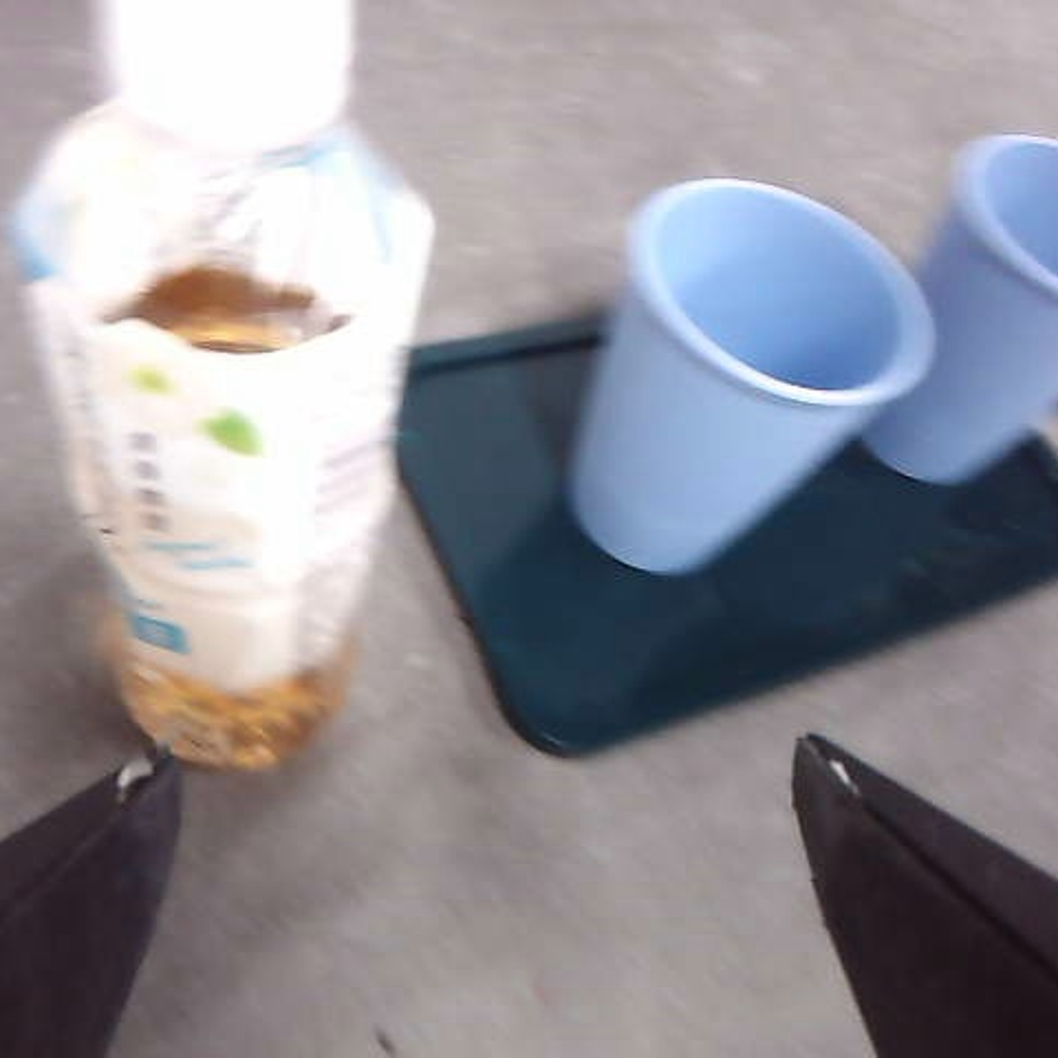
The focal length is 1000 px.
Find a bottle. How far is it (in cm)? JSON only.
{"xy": [221, 247], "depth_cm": 14.5}
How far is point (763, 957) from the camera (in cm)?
28.6
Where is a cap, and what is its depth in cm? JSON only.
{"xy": [232, 76], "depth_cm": 12.8}
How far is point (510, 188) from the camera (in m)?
0.45
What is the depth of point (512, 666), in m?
0.31
